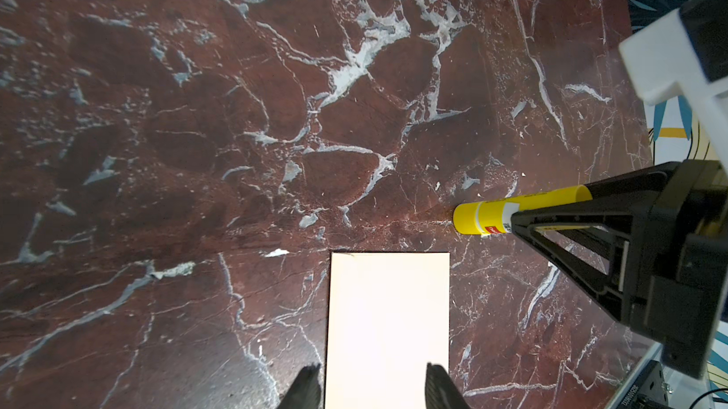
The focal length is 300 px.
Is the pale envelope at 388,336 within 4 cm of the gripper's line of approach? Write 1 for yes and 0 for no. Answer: 0
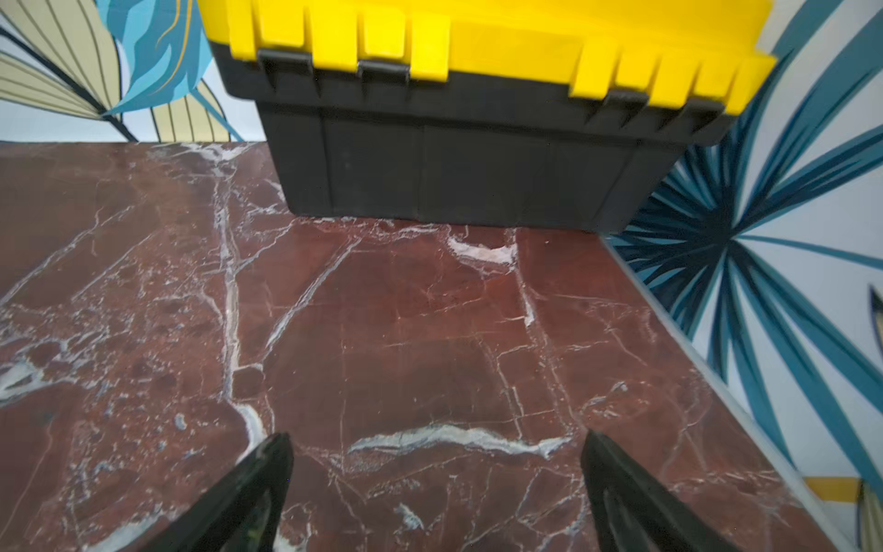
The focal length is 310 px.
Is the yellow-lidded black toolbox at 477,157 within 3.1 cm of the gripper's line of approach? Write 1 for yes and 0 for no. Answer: 0
